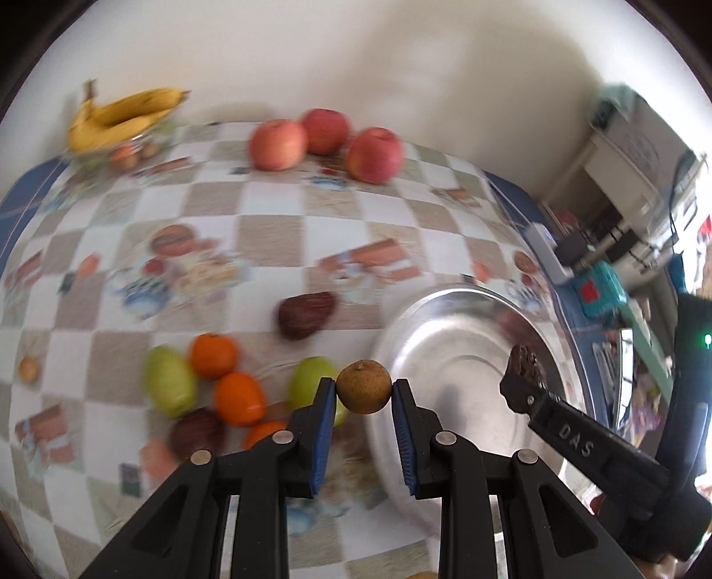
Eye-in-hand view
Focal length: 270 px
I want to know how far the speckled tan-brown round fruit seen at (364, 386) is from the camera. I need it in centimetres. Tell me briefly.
Roughly 11.4 centimeters.
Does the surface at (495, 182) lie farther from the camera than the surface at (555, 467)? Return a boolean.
True
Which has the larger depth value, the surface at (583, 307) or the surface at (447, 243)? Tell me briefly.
It's the surface at (583, 307).
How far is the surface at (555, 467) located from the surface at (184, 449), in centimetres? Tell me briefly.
I'd say 31.4 centimeters.
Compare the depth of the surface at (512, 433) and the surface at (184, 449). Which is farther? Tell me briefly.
The surface at (512, 433) is further.
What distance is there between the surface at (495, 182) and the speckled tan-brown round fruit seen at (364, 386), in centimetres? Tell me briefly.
~57.5 centimeters
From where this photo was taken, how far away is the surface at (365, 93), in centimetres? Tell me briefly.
Approximately 34.8 centimeters.
